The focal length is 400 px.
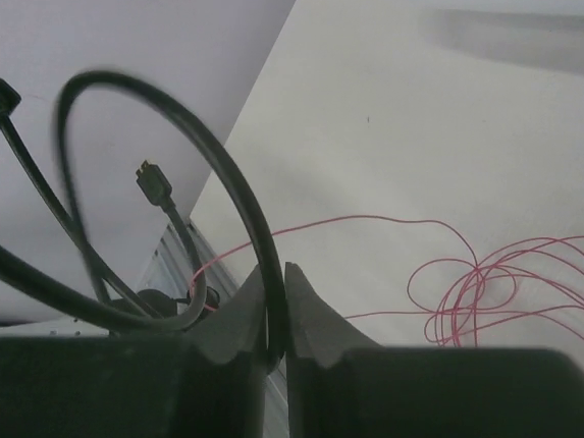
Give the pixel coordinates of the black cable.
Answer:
(187, 119)

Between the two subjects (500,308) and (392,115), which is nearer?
(500,308)

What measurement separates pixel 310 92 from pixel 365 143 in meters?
0.146

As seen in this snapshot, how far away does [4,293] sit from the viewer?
2.242 ft

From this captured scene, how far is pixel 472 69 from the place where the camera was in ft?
1.253

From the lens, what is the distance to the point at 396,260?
38.3cm

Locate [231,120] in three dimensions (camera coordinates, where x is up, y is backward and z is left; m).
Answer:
(0.190, -0.770, 0.114)

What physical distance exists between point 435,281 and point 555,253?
3.62 inches

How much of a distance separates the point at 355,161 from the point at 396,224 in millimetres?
100

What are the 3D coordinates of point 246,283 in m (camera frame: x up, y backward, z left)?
(-0.019, -0.117, 0.013)

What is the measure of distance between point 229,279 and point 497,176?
381 mm

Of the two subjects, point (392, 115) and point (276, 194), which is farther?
point (276, 194)

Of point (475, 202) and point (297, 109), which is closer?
point (475, 202)

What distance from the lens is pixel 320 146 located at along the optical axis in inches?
19.99

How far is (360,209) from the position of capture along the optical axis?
1.421 feet

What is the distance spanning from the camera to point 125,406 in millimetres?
31

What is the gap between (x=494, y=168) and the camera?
34.1cm

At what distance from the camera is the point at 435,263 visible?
354 mm
